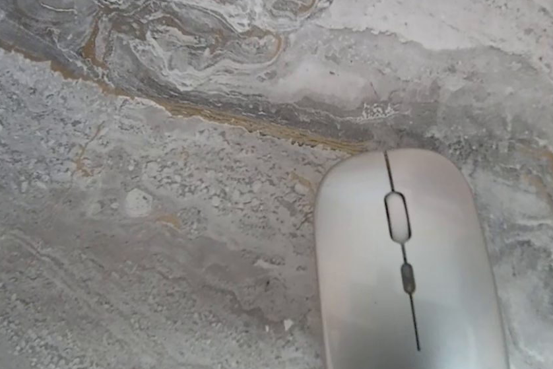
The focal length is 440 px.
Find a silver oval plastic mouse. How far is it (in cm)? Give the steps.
Pixel: (411, 311)
Edge pixels: (325, 345), (501, 322)
Span in the image = √((501 - 325)² + (345 - 322)²) = 177 px
Real span ≈ 5.4 cm
Depth = focal length × real span / span in the image = 440 × 5.4 / 177 = 13.4 cm
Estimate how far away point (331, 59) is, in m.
0.17
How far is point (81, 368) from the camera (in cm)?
15.6
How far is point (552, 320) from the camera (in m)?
0.16
